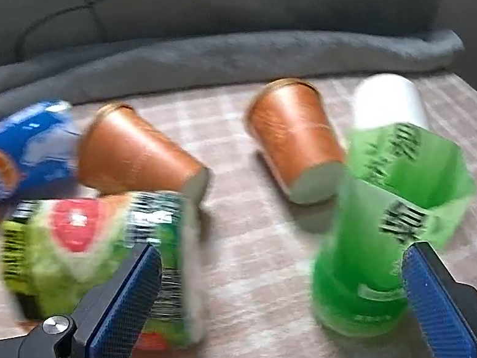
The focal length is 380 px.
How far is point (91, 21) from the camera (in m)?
0.37
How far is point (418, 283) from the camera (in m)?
0.10
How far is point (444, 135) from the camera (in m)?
0.40
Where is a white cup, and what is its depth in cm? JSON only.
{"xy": [386, 99], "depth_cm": 30.9}
